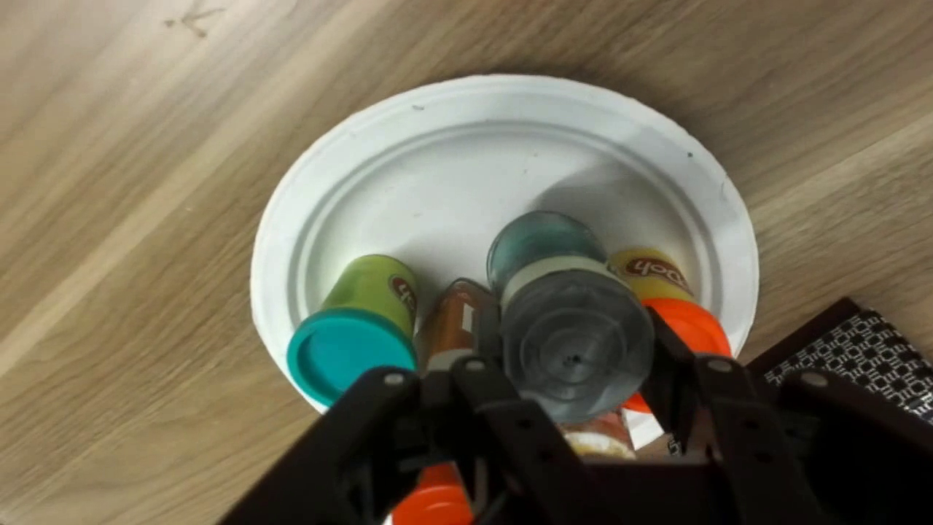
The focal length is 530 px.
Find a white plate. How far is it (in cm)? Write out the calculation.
Pixel: (481, 148)
Endpoints: (256, 240), (743, 204)
Size in the image = √((743 − 256)² + (240 − 204)²) = 488 px
True size ≈ 19.2 cm
Depth = focal length × true size / size in the image = 530 × 19.2 / 488 = 20.9 cm
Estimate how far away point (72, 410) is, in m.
0.318
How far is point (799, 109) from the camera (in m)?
0.200
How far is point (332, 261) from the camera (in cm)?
24.2
